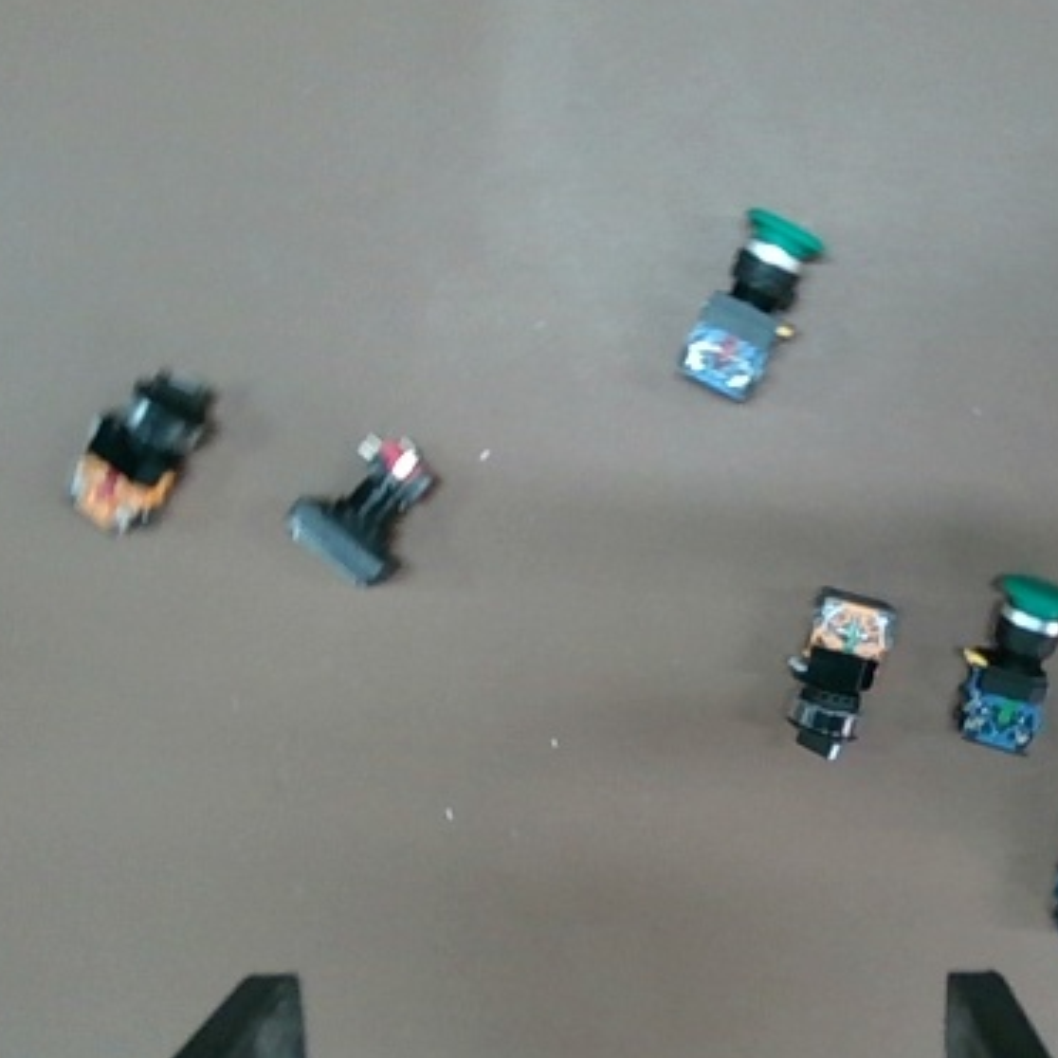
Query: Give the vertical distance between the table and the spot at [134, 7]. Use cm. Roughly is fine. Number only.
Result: 0
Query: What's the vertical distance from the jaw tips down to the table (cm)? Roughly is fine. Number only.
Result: 37
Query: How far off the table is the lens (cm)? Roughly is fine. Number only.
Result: 52
